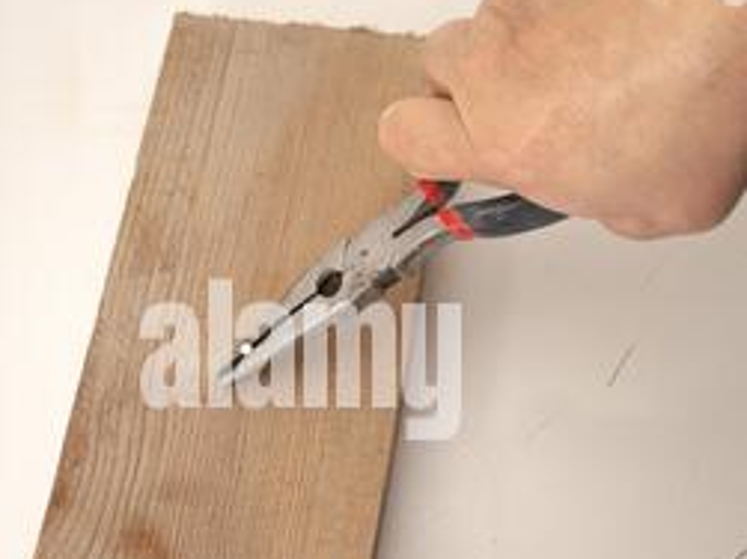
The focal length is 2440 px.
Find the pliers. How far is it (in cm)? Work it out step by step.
Position in the image: (382, 266)
Endpoints: (221, 373), (522, 197)
Size in the image = sqrt((522 - 221)^2 + (373 - 197)^2) = 349 px
Physical size: about 9.6 cm
Depth = focal length * physical size / size in the image = 2440 * 9.6 / 349 = 67.1 cm
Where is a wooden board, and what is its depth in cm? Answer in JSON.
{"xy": [212, 492], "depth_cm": 68.2}
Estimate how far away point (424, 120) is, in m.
0.653
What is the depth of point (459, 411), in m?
0.702
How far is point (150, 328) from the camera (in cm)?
70.8
